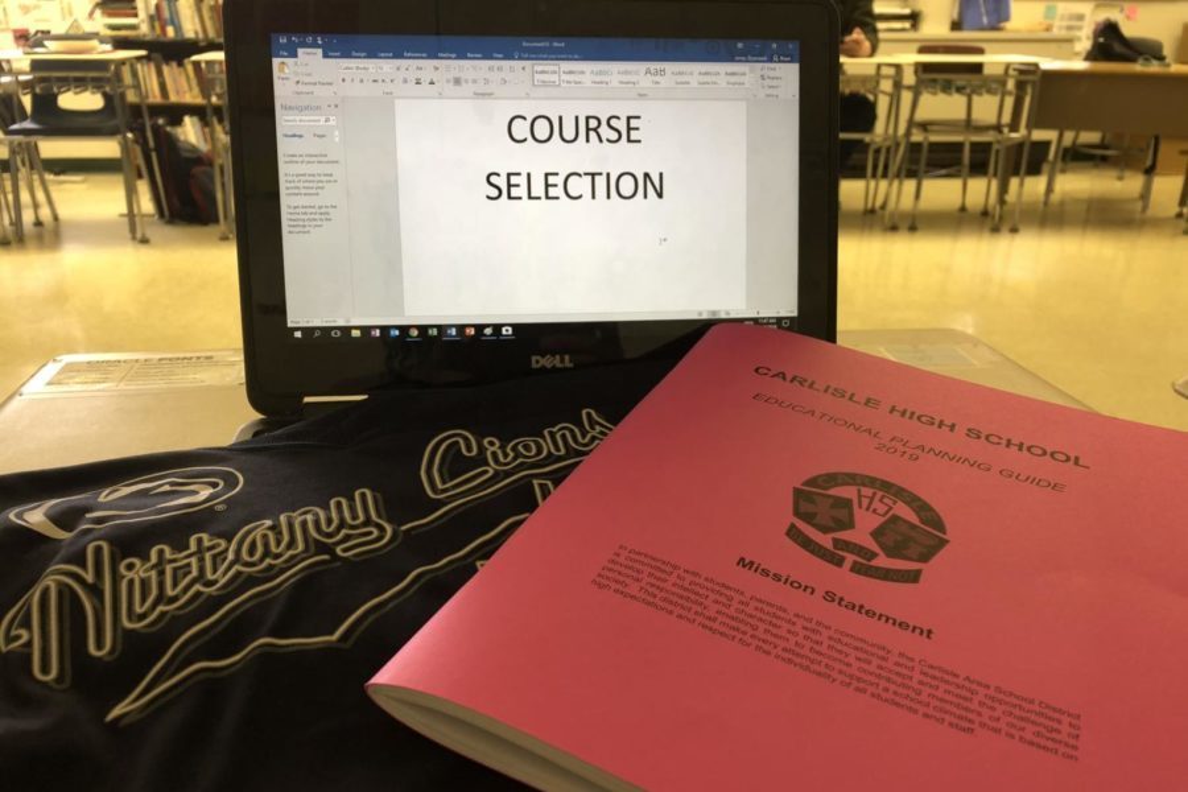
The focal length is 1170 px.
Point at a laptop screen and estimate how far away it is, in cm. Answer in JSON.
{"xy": [532, 184], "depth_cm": 58.0}
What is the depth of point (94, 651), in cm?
47.1
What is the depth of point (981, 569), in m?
0.477
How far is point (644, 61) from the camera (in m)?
0.580
